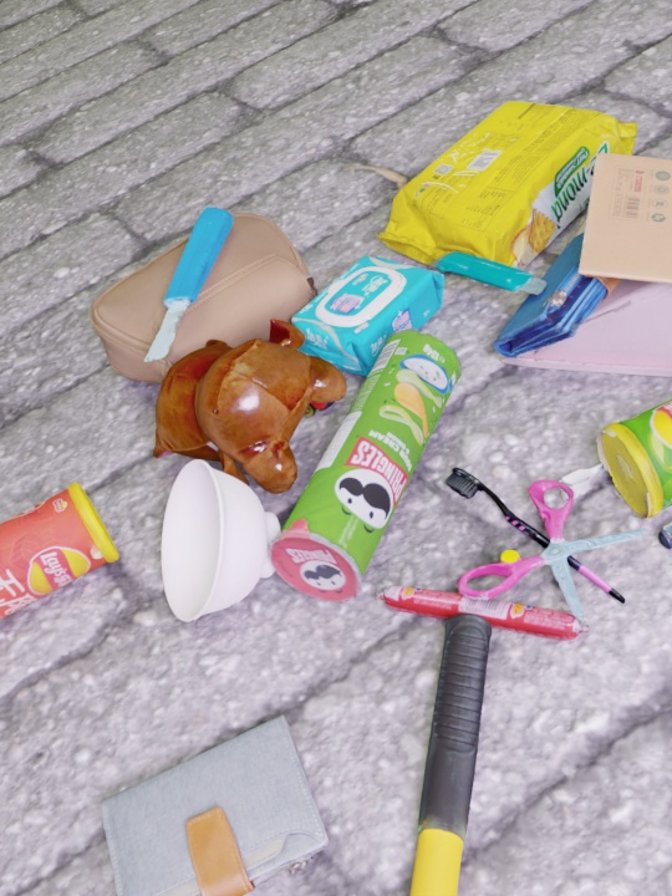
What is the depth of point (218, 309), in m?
1.031
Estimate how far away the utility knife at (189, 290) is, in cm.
101.3
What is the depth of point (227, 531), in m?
0.815
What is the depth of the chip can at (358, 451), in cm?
88.1
